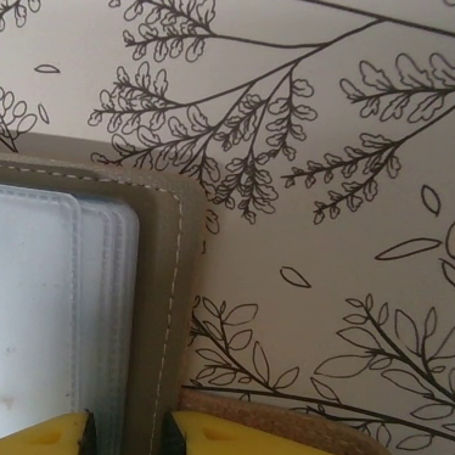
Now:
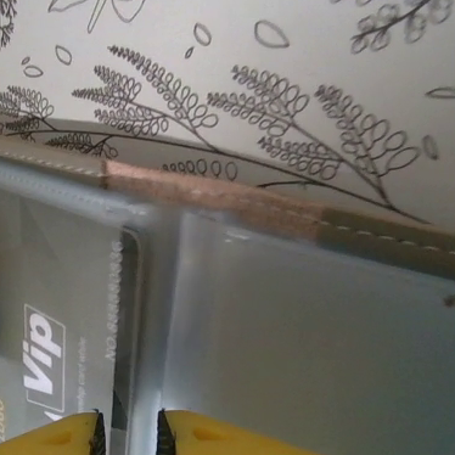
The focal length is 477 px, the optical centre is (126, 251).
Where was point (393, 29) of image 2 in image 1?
[6, 16]
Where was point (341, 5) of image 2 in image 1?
out of view
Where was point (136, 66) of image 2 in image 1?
out of view
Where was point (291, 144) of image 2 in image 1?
out of view
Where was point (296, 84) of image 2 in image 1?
out of view
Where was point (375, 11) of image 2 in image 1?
out of view
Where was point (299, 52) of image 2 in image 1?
out of view
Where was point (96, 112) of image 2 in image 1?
out of view
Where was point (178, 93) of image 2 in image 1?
out of view
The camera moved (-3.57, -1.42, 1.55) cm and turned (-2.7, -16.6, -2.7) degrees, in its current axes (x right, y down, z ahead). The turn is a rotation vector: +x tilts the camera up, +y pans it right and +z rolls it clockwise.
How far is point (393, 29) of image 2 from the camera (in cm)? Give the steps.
Same point in image 1: (6, 16)
Lens distortion: small
Without the rotation = (6, 16) rotated by (2.7, 16.6, 2.7) degrees = (157, -8)
Disparity in x = 157 − 393 = -236 px
Pixels from centre = 157 − 126 = 31 px
Depth = (focal length × move right − pixels from centre × move ahead) / disparity = (477 × (-3.57) − 31 × 1.55) / (-236) = (-1702.89 − 48.05) / (-236) = -1750.94 / (-236) = 7.4 cm
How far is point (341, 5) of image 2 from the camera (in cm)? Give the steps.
Same point in image 1: out of view, so can't triangulate
Depth by eye ≈ 7.6 cm
